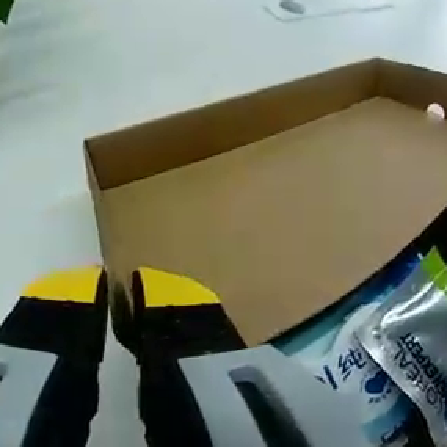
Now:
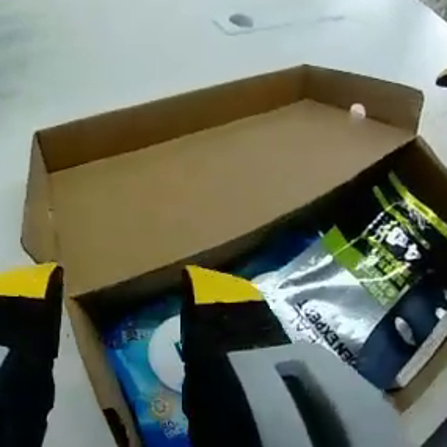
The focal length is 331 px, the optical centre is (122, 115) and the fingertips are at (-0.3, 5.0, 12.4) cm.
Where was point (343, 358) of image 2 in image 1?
[440, 389]
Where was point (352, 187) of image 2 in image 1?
out of view
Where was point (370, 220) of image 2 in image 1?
out of view
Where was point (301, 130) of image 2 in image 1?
[381, 134]
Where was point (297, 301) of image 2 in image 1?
[400, 335]
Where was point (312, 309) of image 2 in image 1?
[415, 342]
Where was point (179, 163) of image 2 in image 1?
[258, 173]
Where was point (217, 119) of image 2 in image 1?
[291, 121]
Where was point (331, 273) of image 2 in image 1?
[431, 299]
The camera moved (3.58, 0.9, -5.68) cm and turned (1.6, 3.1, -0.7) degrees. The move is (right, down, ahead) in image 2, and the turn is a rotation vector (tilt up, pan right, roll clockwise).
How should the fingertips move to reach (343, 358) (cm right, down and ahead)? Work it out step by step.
In image 1: (440, 389)
Lens distortion: too large to triangulate
Estimated depth ≈ 12.1 cm
Right of the camera ≈ 13.0 cm
Down from the camera ≈ 14.2 cm
Offset = (right, down, depth) - fingertips = (13.0, 14.2, 12.1) - (-0.3, 5.0, 12.4) = (13.3, 9.2, -0.3) cm
Between the fingers? no
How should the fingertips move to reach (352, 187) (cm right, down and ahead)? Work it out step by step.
In image 1: out of view, so can't triangulate
Estimated depth ≈ 18.8 cm
Right of the camera ≈ 16.2 cm
Down from the camera ≈ 5.0 cm
Offset = (right, down, depth) - fingertips = (16.2, 5.0, 18.8) - (-0.3, 5.0, 12.4) = (16.5, 0.0, 6.4) cm
Between the fingers? no
